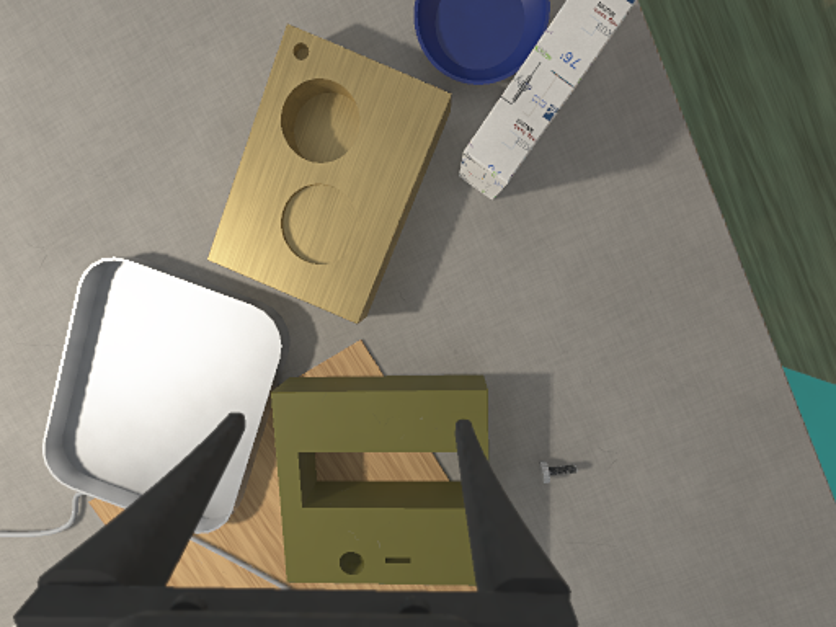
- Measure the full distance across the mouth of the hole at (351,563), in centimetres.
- 1.7cm
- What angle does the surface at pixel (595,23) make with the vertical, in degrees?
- 90 deg
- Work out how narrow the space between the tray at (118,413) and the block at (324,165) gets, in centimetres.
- 1.9cm
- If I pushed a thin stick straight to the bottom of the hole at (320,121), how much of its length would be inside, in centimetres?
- 2.3cm
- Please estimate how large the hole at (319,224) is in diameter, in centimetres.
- 4.7cm
